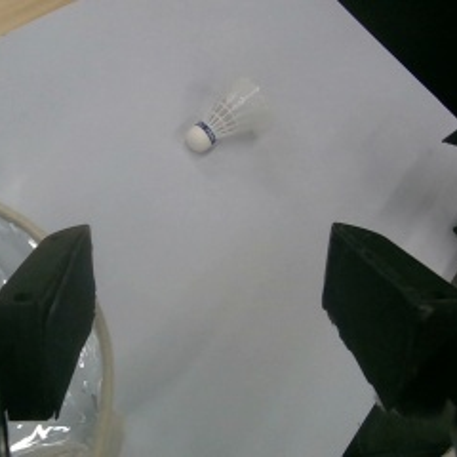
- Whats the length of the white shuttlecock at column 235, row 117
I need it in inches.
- Approx. 3 in
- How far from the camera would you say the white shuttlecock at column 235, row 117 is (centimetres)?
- Approx. 40 cm
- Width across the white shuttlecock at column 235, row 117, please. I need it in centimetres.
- Approx. 4 cm
